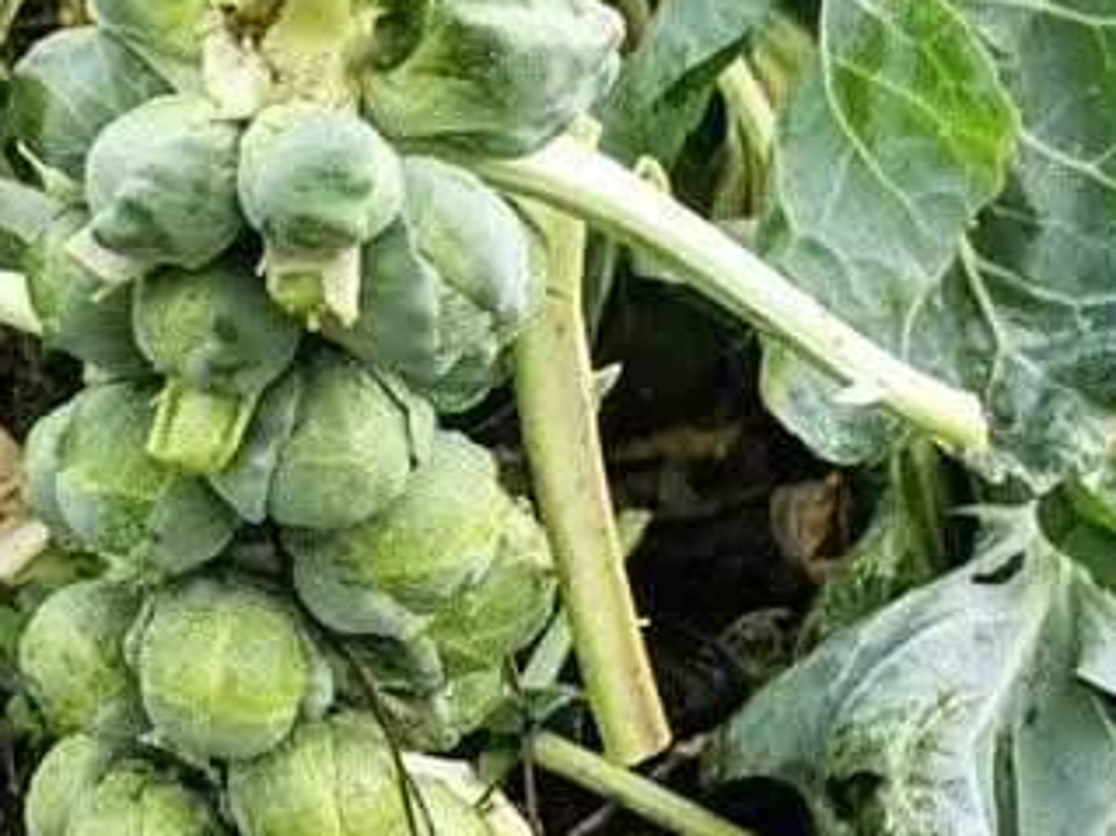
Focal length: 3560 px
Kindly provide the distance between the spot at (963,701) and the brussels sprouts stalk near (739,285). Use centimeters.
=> 23
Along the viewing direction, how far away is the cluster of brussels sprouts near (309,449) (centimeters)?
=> 64
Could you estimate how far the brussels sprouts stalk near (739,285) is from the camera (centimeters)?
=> 67
